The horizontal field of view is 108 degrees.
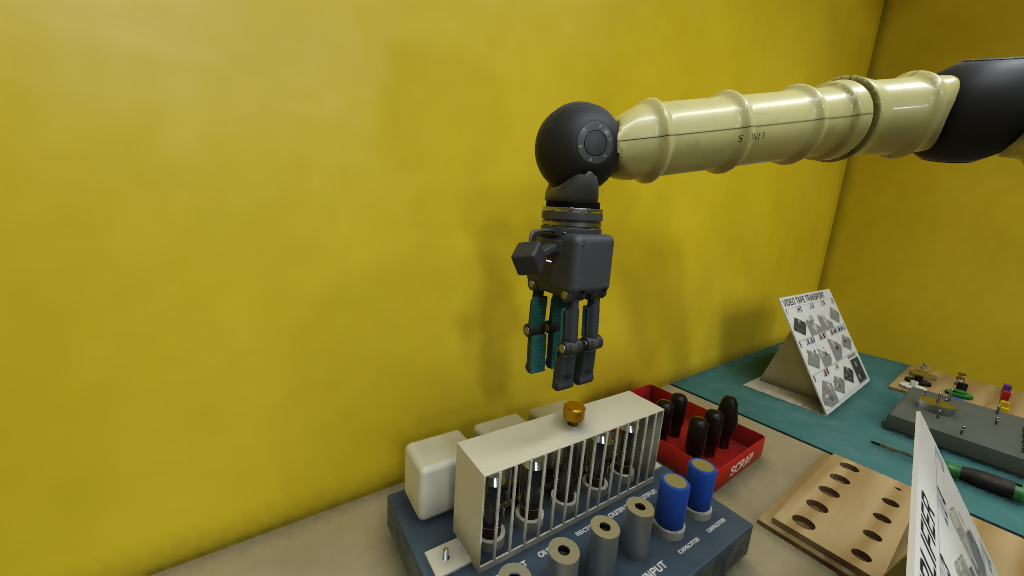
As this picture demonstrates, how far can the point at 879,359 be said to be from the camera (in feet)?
4.593

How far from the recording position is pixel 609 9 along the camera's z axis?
67.3 cm

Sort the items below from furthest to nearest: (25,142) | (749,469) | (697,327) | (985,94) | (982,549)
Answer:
(697,327) > (749,469) > (985,94) > (982,549) > (25,142)

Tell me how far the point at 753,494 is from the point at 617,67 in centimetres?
79.3

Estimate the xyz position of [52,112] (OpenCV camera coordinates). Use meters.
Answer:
(-0.400, -0.153, 0.330)

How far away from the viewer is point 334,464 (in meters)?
0.541

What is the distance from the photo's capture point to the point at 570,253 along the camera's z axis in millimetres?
362

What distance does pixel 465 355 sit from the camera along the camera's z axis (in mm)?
638

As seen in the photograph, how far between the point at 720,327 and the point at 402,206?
107.2 centimetres

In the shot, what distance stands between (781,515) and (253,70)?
905mm

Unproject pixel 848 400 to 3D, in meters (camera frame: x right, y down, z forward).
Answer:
(0.915, 0.306, 1.029)

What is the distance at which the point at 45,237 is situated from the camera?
341 mm

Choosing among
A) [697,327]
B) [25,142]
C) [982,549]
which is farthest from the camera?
[697,327]

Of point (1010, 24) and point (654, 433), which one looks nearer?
point (654, 433)

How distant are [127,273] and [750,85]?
1.307 metres

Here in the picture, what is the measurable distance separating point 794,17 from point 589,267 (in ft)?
4.132

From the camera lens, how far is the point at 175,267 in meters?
0.398

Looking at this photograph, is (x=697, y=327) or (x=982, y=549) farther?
(x=697, y=327)

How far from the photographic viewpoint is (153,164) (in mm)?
373

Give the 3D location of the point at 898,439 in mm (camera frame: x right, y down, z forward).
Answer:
(863, 338, 846)

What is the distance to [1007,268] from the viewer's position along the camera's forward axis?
127.3 centimetres

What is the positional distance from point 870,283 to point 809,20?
1.057m

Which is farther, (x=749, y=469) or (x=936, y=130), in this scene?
(x=749, y=469)
